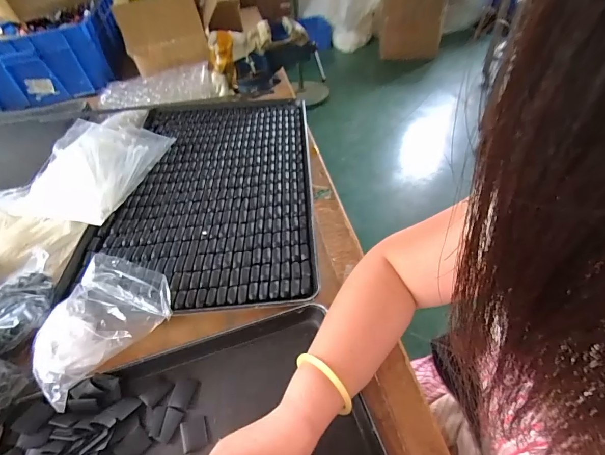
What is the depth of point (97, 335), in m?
0.389
